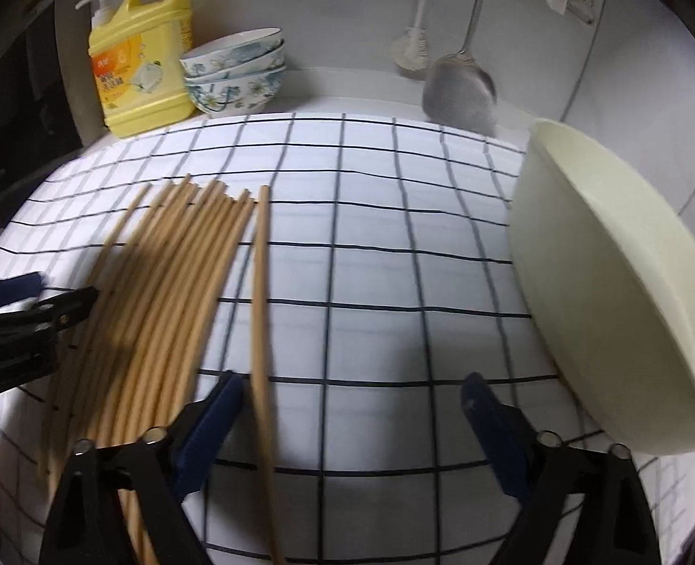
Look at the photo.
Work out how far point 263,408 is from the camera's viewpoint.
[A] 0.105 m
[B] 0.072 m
A
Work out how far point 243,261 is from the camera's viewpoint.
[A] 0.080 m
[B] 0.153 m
B
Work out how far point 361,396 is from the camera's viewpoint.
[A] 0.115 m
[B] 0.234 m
A
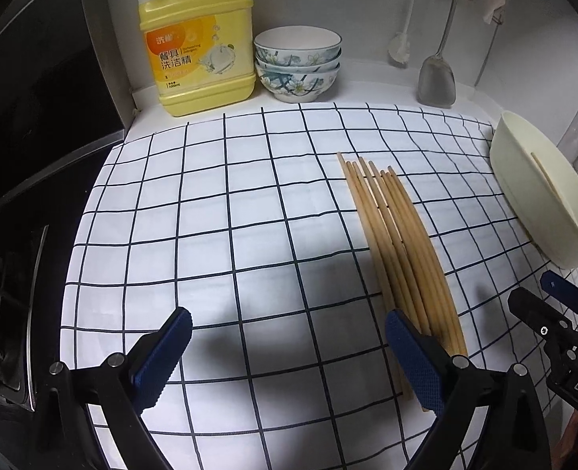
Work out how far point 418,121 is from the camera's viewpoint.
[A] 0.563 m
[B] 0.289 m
B
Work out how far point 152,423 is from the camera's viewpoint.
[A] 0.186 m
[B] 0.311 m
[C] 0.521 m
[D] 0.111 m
D
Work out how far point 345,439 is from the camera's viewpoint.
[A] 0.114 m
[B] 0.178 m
A
